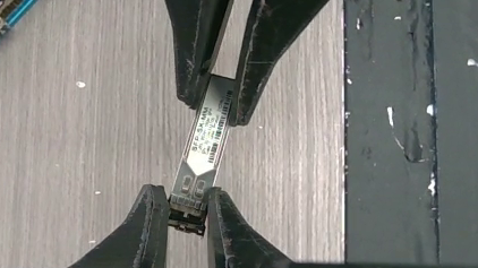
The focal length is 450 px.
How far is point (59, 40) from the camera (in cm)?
33.4
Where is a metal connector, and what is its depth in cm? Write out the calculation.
Pixel: (199, 162)
Edge pixels: (183, 229), (220, 75)
Span in the image = √((220 - 183)² + (229 - 75)²) = 158 px
Physical span ≈ 5.5 cm
Depth = focal length × physical span / span in the image = 450 × 5.5 / 158 = 15.7 cm
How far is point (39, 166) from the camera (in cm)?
32.3
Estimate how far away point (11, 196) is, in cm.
32.2
